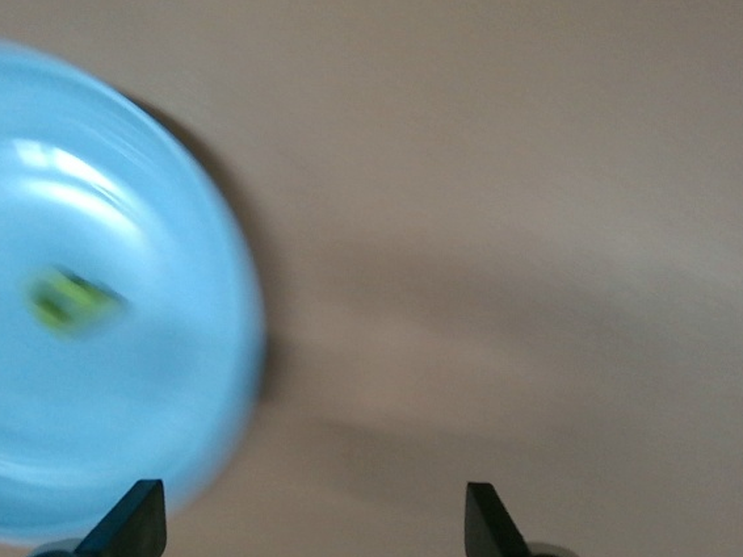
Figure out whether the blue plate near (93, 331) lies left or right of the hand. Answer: left
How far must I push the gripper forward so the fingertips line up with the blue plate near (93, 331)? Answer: 0.052 meters
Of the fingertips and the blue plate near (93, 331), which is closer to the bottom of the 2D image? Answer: the fingertips
